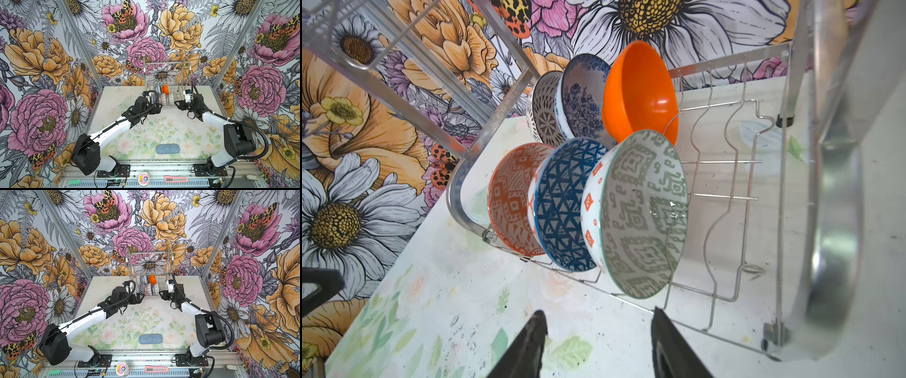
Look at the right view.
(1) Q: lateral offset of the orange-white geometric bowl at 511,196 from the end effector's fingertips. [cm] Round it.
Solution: 10 cm to the left
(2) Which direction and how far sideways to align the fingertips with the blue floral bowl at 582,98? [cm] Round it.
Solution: 2 cm to the left
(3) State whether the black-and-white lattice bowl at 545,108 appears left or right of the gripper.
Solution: left
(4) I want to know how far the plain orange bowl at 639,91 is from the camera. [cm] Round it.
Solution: around 25 cm
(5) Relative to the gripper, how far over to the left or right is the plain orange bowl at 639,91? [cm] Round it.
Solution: 5 cm to the right
